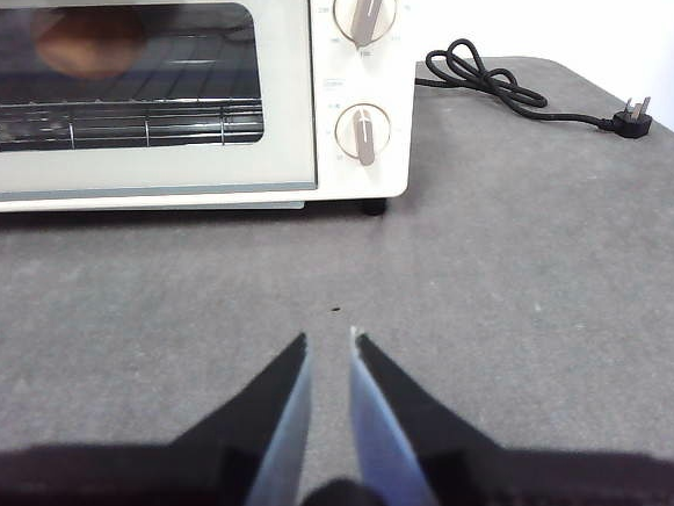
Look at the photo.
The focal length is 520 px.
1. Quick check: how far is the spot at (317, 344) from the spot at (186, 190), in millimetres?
154 mm
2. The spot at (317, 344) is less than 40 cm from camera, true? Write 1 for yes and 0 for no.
1
